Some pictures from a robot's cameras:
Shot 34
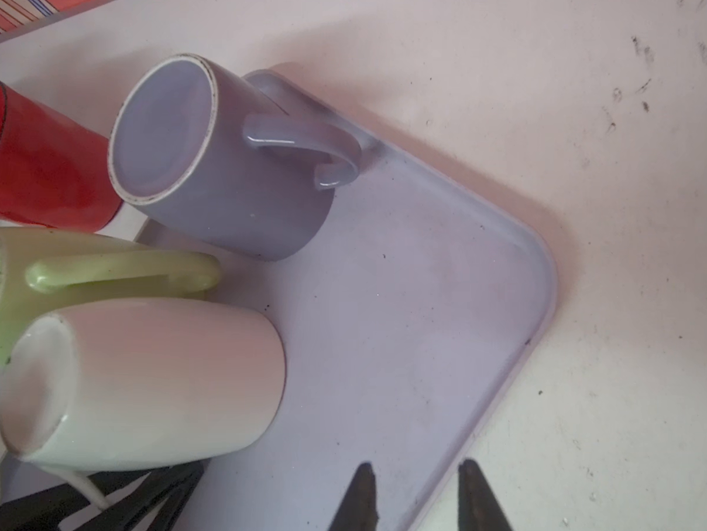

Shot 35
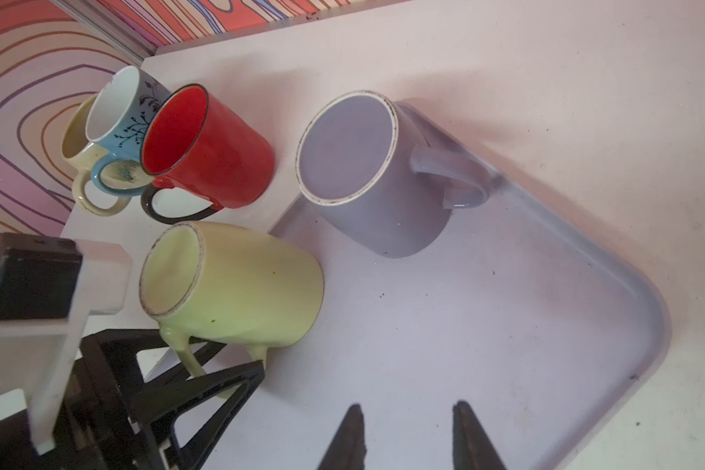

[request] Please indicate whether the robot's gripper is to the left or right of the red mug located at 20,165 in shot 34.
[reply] right
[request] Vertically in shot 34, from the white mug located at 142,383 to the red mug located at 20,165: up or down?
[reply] up
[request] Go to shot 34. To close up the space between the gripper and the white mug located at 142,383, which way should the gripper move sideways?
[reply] left
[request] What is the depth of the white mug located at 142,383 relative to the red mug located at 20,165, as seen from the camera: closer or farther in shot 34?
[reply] closer
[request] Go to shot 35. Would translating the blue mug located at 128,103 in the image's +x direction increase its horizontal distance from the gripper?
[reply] no
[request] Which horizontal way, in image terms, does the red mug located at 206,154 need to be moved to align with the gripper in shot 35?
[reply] right
